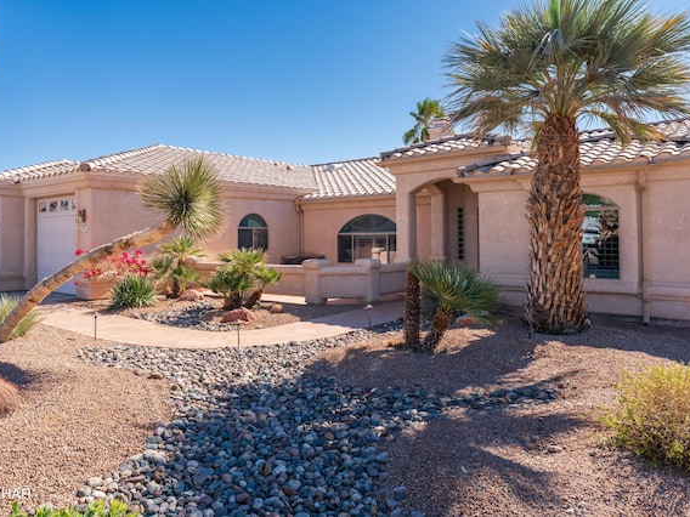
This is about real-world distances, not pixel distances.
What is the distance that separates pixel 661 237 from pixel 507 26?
576 centimetres

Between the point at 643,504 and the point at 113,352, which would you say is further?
the point at 113,352

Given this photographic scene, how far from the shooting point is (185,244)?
1593 centimetres

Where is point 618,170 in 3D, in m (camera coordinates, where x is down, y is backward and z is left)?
(-1.97, -10.95, -6.13)

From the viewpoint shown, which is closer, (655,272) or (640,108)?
(640,108)

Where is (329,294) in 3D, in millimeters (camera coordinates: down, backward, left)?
(1061, -14275, 455)

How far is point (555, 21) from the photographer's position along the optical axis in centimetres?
839

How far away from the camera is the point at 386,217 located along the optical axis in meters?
20.4

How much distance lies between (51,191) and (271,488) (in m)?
16.9

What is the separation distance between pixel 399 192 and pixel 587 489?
45.1ft

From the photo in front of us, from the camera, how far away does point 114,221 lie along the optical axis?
16245mm

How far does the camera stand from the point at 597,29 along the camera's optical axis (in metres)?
8.25

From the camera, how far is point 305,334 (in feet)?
34.2

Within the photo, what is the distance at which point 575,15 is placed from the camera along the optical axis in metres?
8.24

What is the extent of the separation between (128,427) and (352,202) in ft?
54.5

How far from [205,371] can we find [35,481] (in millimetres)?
3657

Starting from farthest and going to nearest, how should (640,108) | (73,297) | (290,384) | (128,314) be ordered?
(73,297) > (128,314) > (640,108) > (290,384)

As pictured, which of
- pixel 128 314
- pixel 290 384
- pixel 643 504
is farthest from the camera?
pixel 128 314

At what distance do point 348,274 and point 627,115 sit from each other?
316 inches

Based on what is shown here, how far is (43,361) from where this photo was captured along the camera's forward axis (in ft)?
23.1

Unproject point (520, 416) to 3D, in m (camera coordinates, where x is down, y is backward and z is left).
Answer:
(1.74, -5.35, -1.93)

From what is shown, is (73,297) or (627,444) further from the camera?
(73,297)

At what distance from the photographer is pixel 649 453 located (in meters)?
4.04
